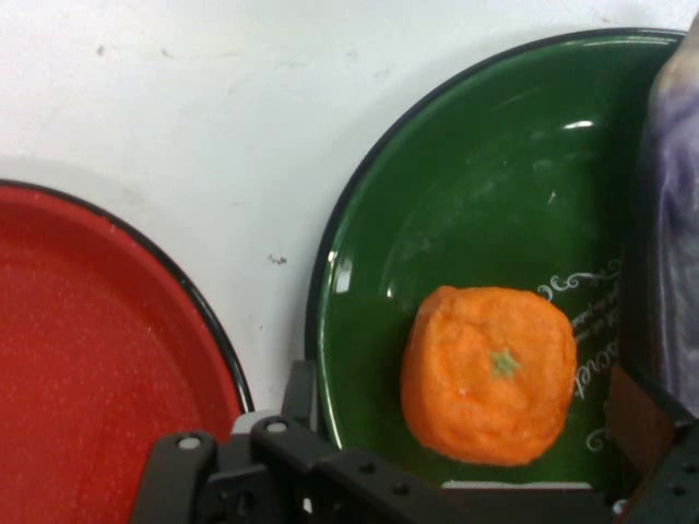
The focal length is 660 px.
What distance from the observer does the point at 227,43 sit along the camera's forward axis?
29.0 centimetres

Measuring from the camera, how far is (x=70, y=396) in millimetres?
258

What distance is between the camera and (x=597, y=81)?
9.96 inches

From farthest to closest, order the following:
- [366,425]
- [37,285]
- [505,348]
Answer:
[37,285]
[366,425]
[505,348]

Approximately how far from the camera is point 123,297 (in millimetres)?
253

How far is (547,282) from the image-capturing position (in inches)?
10.03

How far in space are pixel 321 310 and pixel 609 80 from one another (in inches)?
5.55

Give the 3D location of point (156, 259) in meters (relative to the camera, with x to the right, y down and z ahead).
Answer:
(-0.069, -0.001, 0.237)

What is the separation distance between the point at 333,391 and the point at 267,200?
0.296 feet

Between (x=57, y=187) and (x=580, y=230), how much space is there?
0.216 m

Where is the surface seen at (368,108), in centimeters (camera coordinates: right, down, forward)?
(0.8, -6.4, 27.8)

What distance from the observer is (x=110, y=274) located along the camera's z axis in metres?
0.252

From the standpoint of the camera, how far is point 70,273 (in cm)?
26.1

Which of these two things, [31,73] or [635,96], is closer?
[635,96]

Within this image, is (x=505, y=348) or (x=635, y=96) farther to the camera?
(x=635, y=96)

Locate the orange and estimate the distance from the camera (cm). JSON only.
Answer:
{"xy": [488, 371], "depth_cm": 20.4}

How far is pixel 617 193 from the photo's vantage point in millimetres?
259

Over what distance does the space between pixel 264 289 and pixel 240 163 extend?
5.5 centimetres
